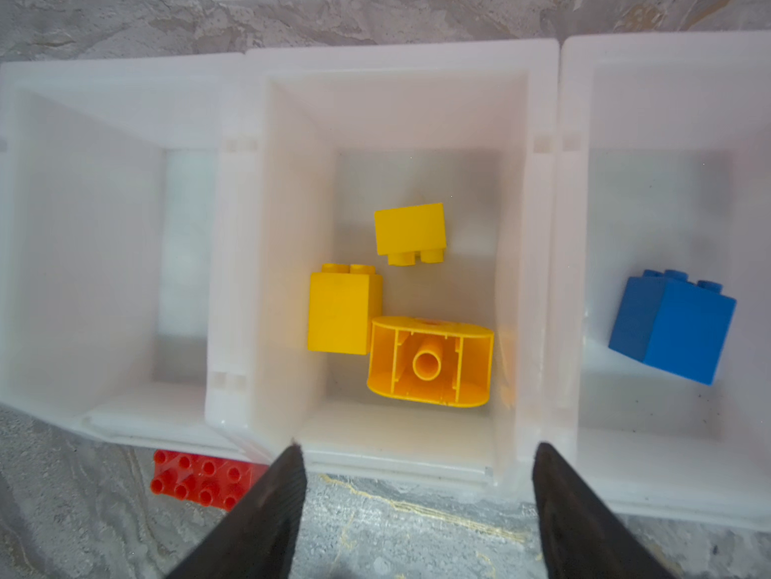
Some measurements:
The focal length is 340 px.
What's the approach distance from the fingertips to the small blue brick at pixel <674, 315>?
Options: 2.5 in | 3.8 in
2.5 in
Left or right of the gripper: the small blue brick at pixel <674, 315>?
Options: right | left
right
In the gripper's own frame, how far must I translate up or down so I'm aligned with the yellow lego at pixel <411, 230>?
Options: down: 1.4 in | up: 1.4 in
up: 1.4 in
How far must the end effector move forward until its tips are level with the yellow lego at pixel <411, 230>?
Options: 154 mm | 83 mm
83 mm
